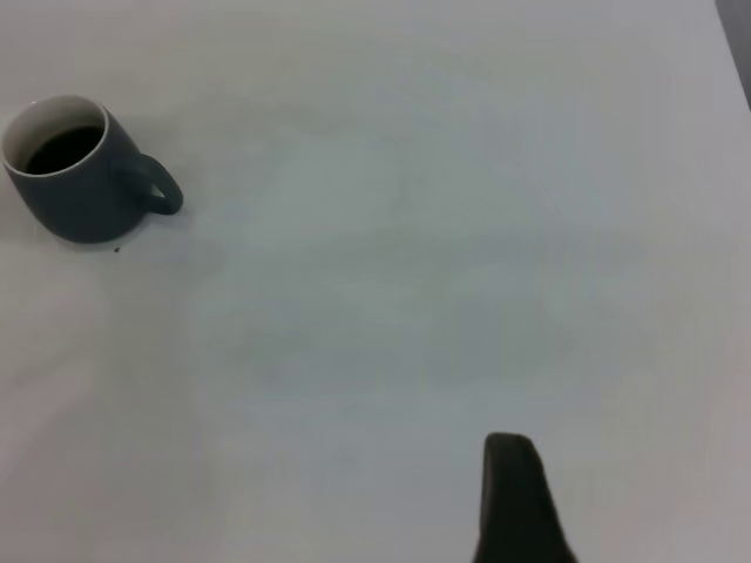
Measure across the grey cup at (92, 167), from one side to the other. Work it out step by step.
Real size ≈ 9.2 cm
Opposite edges: (39, 221), (127, 133)
Size in the image = √((127 - 39)² + (221 - 133)²) = 124 px
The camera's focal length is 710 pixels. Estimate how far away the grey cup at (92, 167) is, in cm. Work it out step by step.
Depth = focal length · real size / size in the image = 710 · 9.2 / 124 = 52.7 cm
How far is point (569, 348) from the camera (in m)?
0.502
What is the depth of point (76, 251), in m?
0.558
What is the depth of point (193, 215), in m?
0.570
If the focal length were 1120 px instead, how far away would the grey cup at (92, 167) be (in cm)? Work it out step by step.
Depth = focal length · real size / size in the image = 1120 · 9.2 / 124 = 83.1 cm
